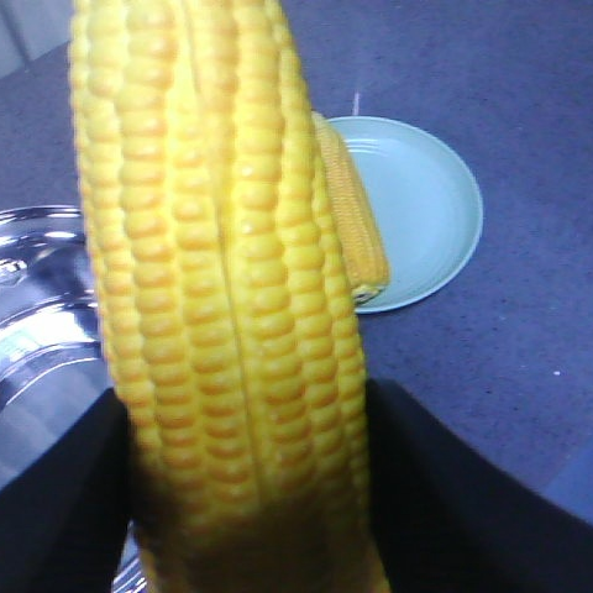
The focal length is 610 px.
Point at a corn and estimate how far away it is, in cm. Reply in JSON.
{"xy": [230, 324], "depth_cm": 8.8}
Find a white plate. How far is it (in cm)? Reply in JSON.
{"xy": [425, 197], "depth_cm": 50.2}
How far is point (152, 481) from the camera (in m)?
0.082
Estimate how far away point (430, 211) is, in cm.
49.3
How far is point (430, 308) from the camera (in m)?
0.460
